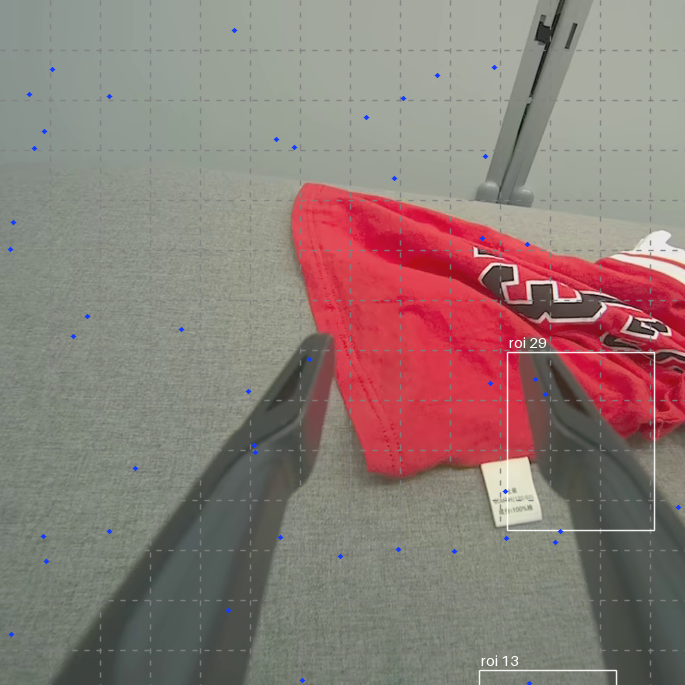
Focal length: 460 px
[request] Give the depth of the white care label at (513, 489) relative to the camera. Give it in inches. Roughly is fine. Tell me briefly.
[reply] Looks like 9 in.
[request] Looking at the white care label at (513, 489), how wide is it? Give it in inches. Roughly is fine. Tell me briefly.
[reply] Probably around 1 in.
